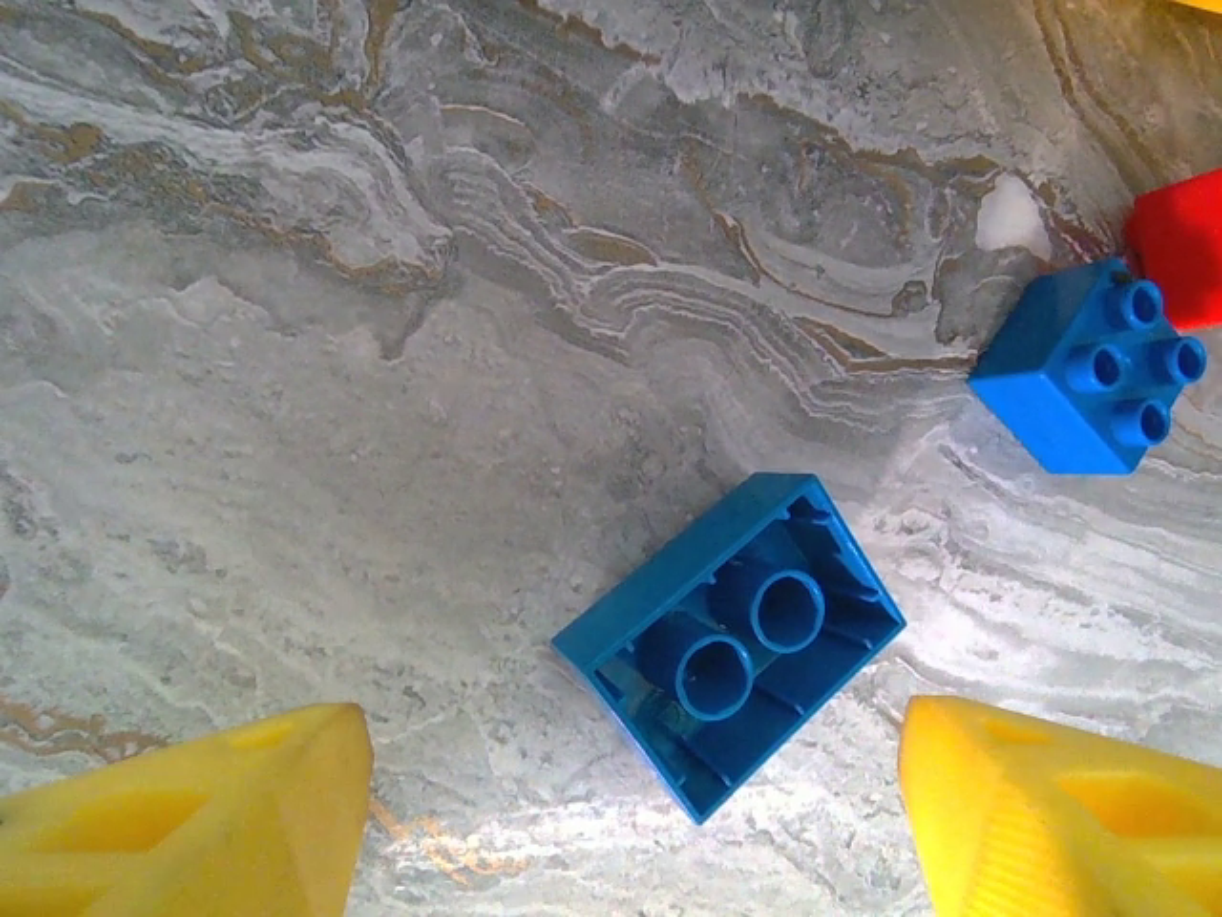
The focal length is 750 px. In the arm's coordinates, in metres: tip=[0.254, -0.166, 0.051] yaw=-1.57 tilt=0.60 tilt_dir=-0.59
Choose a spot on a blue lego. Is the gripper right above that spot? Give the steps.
Blue lego: at (722, 644)
Where the gripper would land: (588, 703)
Offset right in the image: about 0.022 m
Offset up in the image: about 0.007 m
Image right, in the arm's axes = (cos(yaw), sin(yaw)) = (cos(-1.57), sin(-1.57)) = (0.001, -1.000)
Image up, in the arm's axes = (-sin(yaw), cos(yaw)) = (1.000, 0.001)
Move = offset right * image right + offset up * image up = 0.022 * (0.001, -1.000) + 0.007 * (1.000, 0.001) = (0.007, -0.022) m
New position = tip + move = (0.254, -0.166) + (0.007, -0.022) = (0.261, -0.188) m
Distance to move = sqrt(0.007^2 + (-0.022)^2) = 0.023 m
Lined up (within 0.02 m)? 0.023 >= 0.02, so no
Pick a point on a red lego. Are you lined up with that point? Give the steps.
Red lego: at (1173, 230)
Where the gripper would land: (588, 703)
Offset right in the image: about 0.135 m
Offset up in the image: about 0.088 m
Image right, in the arm's axes = (cos(yaw), sin(yaw)) = (cos(-1.57), sin(-1.57)) = (0.001, -1.000)
Image up, in the arm's axes = (-sin(yaw), cos(yaw)) = (1.000, 0.001)
Move = offset right * image right + offset up * image up = 0.135 * (0.001, -1.000) + 0.088 * (1.000, 0.001) = (0.088, -0.135) m
New position = tip + move = (0.254, -0.166) + (0.088, -0.135) = (0.342, -0.301) m
Distance to move = sqrt(0.088^2 + (-0.135)^2) = 0.161 m
Lined up (within 0.02 m)? 0.161 >= 0.02, so no
